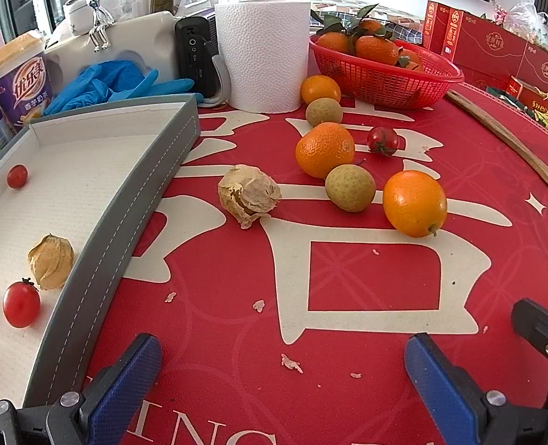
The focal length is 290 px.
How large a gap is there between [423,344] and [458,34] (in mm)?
1453

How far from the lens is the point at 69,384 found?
0.267 ft

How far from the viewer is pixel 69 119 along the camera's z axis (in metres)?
0.21

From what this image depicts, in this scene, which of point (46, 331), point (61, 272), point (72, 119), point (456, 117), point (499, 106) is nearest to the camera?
point (46, 331)

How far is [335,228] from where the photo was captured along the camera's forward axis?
0.15 m

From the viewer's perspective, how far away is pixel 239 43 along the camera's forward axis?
0.20 meters

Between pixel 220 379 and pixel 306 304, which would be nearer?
pixel 220 379

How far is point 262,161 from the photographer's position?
190 mm

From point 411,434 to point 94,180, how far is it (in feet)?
0.79

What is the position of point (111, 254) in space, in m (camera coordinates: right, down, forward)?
(-0.076, 0.013, 0.119)

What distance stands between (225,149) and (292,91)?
8.1 cm

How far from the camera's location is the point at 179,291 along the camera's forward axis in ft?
0.42

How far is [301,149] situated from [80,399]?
0.511 ft

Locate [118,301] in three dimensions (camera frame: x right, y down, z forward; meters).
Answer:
(-0.076, 0.036, 0.123)

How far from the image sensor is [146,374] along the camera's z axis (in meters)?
0.09

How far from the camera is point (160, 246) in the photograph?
145 millimetres

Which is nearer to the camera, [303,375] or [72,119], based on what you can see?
[303,375]

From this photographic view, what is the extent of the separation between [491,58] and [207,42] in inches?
57.32

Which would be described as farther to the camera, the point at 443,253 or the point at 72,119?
the point at 72,119

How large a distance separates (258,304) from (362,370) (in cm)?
5.2

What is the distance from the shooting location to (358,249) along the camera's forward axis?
14.1 centimetres

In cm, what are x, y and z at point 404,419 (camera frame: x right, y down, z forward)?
(5.1, 7.5, 8.5)

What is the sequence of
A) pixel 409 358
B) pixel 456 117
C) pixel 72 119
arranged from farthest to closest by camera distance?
1. pixel 456 117
2. pixel 72 119
3. pixel 409 358
